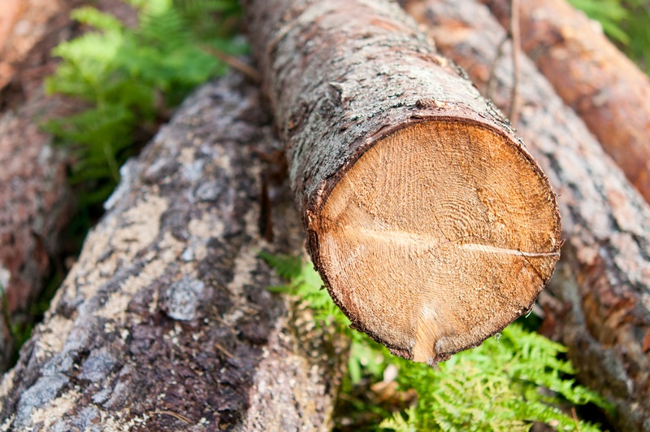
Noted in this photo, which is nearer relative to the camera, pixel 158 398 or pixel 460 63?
pixel 158 398

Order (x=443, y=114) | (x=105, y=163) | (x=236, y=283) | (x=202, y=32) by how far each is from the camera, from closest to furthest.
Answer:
(x=443, y=114)
(x=236, y=283)
(x=105, y=163)
(x=202, y=32)

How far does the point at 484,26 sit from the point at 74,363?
129 inches

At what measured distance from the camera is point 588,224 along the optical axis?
7.93 feet

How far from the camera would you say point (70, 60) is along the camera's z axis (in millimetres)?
3168

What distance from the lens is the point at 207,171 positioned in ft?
8.16

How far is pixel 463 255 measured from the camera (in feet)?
4.89

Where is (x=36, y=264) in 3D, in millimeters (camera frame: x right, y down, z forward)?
(-1613, 268, 2754)

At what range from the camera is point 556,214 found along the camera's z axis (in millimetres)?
1454

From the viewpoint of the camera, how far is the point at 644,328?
2045mm

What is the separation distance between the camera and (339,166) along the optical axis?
137 centimetres

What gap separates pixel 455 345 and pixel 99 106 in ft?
9.09

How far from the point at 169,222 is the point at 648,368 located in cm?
210

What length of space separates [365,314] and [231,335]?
0.63 metres

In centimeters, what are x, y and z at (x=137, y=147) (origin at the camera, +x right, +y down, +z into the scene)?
(-135, -49, 354)

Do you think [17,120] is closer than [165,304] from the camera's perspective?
No

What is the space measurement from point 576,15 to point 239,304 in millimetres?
3444

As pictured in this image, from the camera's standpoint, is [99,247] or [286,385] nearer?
[286,385]

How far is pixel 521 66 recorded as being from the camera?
10.8ft

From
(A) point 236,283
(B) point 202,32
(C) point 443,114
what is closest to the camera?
(C) point 443,114

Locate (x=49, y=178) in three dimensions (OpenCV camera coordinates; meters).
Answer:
(-1.67, -0.23, 2.98)

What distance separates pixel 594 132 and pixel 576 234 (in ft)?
3.66

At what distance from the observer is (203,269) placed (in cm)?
201
